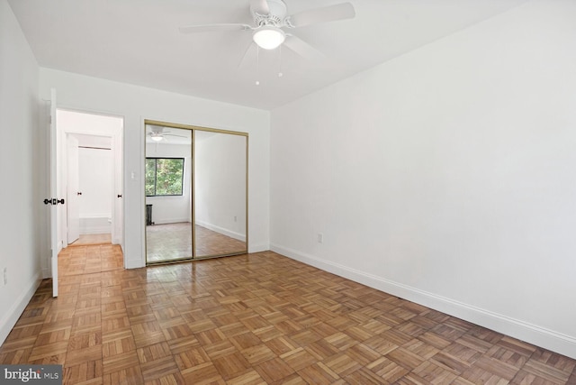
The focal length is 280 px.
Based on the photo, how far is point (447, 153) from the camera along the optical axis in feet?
7.97

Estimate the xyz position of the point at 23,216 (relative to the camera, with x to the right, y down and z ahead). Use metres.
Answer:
(-2.36, 0.22, 2.50)

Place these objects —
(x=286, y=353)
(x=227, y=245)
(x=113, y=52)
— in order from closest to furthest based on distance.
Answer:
(x=286, y=353)
(x=113, y=52)
(x=227, y=245)

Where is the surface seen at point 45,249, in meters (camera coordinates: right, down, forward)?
(-2.81, 0.66, 3.24)

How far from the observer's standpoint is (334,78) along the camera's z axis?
337 centimetres

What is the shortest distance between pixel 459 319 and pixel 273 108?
378 cm

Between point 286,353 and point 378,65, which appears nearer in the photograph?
point 286,353

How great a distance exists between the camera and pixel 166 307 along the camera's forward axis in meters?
2.48

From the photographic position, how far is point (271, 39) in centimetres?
198

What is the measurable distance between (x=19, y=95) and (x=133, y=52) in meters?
0.99

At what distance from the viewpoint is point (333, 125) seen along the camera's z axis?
356 cm

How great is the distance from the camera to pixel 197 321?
2.22 metres

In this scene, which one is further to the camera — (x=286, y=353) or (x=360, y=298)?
(x=360, y=298)

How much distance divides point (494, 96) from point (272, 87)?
7.90 feet

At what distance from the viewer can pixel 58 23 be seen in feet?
7.30

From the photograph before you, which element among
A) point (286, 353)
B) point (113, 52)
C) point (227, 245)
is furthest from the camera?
point (227, 245)

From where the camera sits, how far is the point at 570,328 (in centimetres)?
182

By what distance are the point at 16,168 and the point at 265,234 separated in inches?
127

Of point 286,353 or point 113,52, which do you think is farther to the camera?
point 113,52

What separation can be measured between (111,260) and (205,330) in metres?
2.74

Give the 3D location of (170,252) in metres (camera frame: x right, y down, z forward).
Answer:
(-1.67, 0.85, 3.99)

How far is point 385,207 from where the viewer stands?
115 inches

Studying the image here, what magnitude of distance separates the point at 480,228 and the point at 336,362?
152 cm
